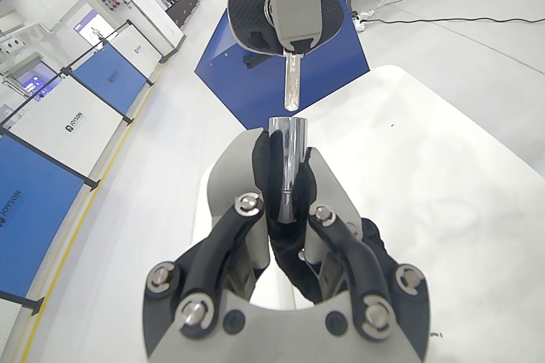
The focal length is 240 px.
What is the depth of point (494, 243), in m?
0.270
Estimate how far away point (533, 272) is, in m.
0.235
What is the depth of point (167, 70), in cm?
526.4
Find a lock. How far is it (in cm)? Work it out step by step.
Pixel: (289, 156)
Edge pixels: (288, 116), (288, 223)
Size in pixels = 223 - 116 = 107 px
Real size ~ 4.8 cm
Distance from the camera = focal length * real size / size in pixels = 240 * 4.8 / 107 = 10.8 cm
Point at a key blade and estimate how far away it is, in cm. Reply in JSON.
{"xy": [292, 82], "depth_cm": 13.0}
